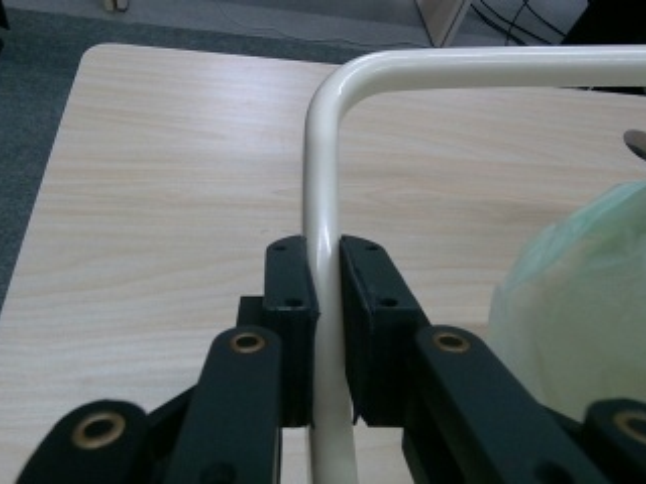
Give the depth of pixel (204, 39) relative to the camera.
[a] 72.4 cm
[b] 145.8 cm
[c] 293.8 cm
[b]
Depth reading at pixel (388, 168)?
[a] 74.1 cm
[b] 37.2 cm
[b]
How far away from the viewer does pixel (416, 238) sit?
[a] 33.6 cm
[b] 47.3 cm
[a]
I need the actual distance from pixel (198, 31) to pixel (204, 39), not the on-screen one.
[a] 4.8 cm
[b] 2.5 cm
[a]
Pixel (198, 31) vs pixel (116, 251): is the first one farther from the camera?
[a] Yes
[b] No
[a]
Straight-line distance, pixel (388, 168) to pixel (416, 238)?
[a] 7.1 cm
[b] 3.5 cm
[a]
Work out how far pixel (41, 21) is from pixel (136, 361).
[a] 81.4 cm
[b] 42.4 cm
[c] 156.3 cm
[c]
